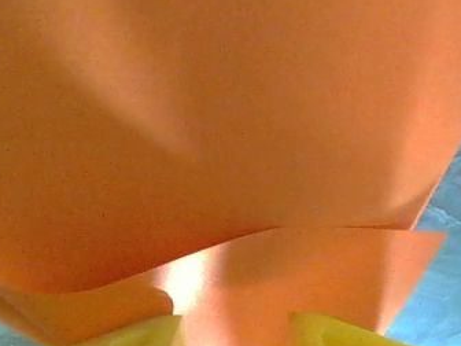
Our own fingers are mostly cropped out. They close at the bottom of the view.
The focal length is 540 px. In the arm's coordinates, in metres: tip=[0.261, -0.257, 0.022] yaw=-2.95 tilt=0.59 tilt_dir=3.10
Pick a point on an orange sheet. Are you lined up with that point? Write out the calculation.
Orange sheet: pixel (229, 24)
Where the gripper would land: (213, 316)
Error right in the picture ≈ 0.005 m
Error up in the picture ≈ 0.054 m
Picture right, in the arm's axes = (cos(yaw), sin(yaw)) = (cos(-2.95), sin(-2.95)) = (-0.982, -0.190)
Picture up, in the arm's axes = (-sin(yaw), cos(yaw)) = (0.190, -0.982)
Move = error right * picture right + error up * picture up = 0.005 * (-0.982, -0.190) + 0.054 * (0.190, -0.982) = (0.005, -0.054) m
Goal = tip + move = (0.261, -0.257) + (0.005, -0.054) = (0.266, -0.311) m
Distance to move = sqrt(0.005^2 + (-0.054)^2) = 0.054 m
Lined up (within 0.02 m)? 0.054 >= 0.02, so no
